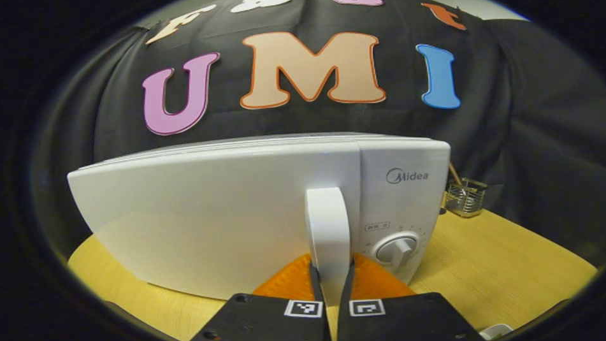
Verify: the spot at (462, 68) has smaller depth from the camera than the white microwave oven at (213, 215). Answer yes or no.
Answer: no
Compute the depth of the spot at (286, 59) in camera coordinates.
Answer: 444mm
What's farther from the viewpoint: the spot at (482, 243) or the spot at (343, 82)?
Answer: the spot at (343, 82)
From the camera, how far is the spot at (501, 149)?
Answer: 482mm
